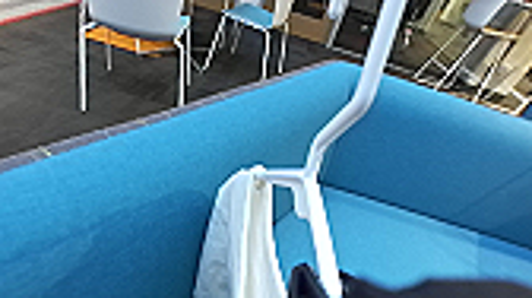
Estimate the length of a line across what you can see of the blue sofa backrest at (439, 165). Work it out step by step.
True size ≈ 34.0 cm
Opposite edges: (424, 214), (460, 99)
Apparent size = sqrt((460 - 424)^2 + (214 - 99)^2) = 121 px
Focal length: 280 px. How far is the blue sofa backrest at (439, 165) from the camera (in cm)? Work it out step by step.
Depth = focal length * true size / apparent size = 280 * 34.0 / 121 = 78.7 cm
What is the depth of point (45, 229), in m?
0.265
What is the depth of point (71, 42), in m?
2.235
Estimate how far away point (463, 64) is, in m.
3.335
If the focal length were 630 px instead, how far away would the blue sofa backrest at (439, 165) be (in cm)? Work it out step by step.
Depth = focal length * true size / apparent size = 630 * 34.0 / 121 = 177.0 cm
